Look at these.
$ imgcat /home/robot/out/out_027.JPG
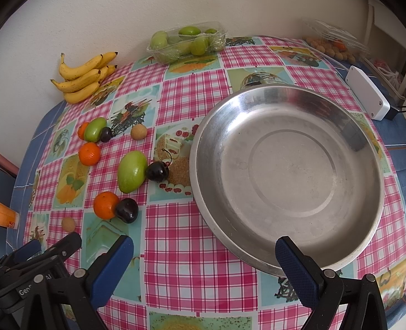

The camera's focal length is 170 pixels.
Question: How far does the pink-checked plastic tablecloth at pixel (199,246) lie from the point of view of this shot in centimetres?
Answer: about 16 cm

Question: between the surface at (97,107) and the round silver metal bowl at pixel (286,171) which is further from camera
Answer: the surface at (97,107)

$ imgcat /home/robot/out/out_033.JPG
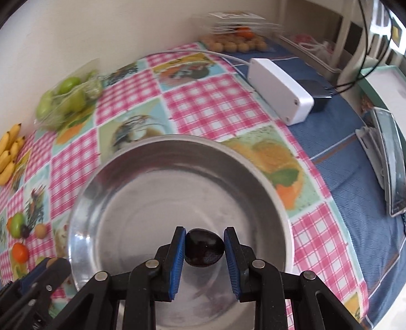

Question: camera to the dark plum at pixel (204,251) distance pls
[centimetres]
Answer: about 10 cm

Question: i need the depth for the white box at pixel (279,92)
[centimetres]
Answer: about 20 cm

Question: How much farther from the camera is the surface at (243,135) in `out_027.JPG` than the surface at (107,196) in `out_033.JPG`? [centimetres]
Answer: 3 cm

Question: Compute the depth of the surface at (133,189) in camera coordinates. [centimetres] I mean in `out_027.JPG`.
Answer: about 20 cm

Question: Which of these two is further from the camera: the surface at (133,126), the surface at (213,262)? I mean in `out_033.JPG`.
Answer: the surface at (133,126)

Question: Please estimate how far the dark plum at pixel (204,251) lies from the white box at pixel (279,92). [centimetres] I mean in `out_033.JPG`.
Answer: about 21 cm

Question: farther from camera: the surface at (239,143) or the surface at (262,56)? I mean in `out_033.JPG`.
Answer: the surface at (262,56)

